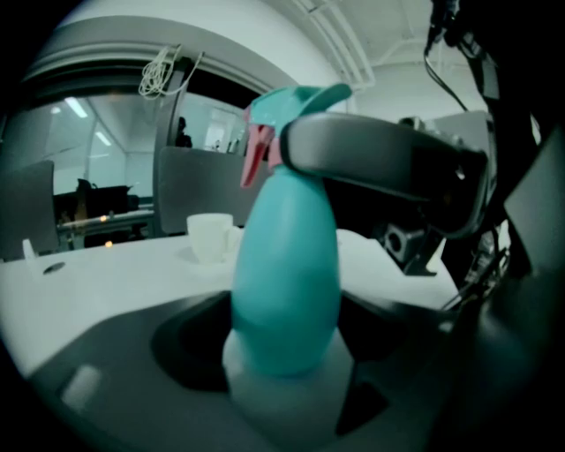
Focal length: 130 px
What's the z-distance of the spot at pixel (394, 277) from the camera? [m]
approximately 0.192 m
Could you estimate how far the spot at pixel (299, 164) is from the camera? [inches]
approximately 2.0 in
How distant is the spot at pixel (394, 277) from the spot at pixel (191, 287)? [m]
approximately 0.331 m
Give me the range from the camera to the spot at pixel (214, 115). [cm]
approximately 316.5 cm
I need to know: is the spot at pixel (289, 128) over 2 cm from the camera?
yep
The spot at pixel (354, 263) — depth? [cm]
approximately 25.0 cm
